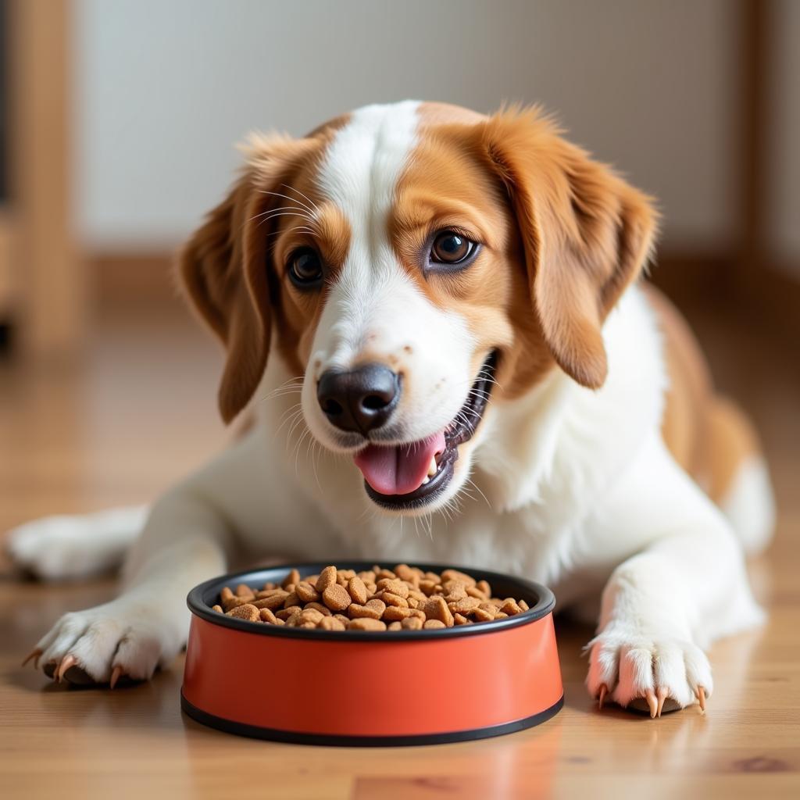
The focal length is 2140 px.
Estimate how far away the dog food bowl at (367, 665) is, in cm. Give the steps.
Endpoints: (184, 658), (560, 660)
Actual span ≈ 17.4 cm
Span in pixels = √((560 − 184)² + (660 − 658)²) = 376 px
Distance from the camera = focal length × actual span ÷ span in pixels = 2140 × 17.4 ÷ 376 = 99.0 cm
